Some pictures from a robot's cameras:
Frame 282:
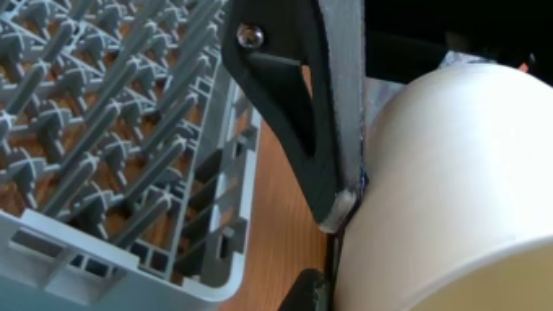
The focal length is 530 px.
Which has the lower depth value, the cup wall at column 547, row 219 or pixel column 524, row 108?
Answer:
the cup wall at column 547, row 219
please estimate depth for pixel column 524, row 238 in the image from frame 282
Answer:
about 5.9 cm
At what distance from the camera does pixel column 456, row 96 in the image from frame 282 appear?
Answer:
about 10.9 cm
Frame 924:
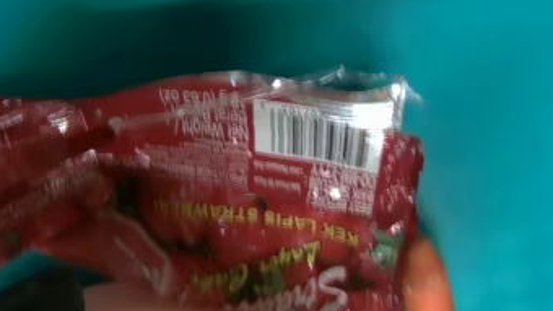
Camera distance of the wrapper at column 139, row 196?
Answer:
about 15.4 cm
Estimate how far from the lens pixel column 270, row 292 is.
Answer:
about 14.9 cm
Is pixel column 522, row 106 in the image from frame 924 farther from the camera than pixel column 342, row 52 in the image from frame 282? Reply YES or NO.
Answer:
YES
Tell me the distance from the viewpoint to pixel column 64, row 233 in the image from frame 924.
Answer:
about 14.6 cm
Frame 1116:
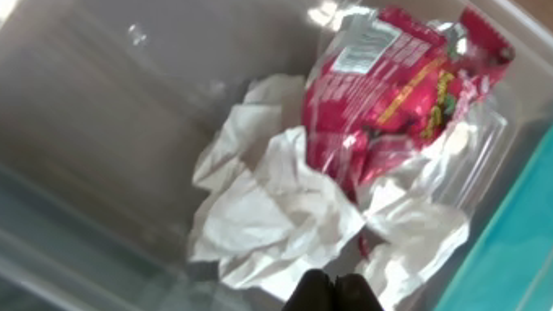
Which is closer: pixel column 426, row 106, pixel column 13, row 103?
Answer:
pixel column 426, row 106
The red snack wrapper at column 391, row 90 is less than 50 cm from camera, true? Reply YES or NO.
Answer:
YES
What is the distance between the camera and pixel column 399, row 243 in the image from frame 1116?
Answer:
about 25.5 cm
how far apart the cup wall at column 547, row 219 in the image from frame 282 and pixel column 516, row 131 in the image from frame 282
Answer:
about 3.0 cm
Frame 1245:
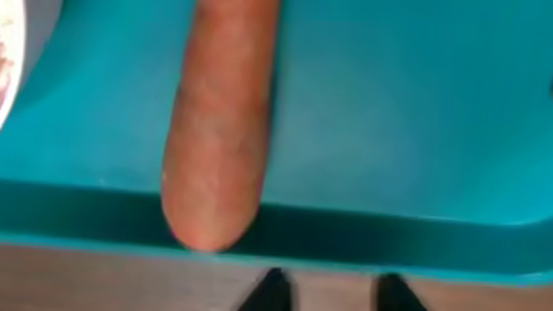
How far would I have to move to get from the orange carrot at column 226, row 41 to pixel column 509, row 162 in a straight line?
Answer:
about 10.0 cm
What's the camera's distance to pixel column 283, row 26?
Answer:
about 15.0 cm
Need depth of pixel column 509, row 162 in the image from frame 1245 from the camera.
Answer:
about 16.6 cm
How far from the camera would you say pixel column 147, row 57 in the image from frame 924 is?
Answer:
about 14.6 cm
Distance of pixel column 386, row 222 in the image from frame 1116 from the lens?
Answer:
about 25.6 cm
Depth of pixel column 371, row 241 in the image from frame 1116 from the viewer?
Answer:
about 26.9 cm
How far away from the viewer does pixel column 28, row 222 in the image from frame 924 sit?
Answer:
about 13.9 cm
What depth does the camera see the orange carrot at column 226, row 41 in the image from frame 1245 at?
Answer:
about 13.2 cm
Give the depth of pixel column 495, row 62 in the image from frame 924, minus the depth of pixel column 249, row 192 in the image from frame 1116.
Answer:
-10.2 cm
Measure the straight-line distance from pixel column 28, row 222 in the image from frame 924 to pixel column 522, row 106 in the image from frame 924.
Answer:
about 13.9 cm
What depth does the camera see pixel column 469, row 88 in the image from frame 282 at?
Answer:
about 11.2 cm
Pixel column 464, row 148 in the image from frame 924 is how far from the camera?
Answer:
about 15.8 cm
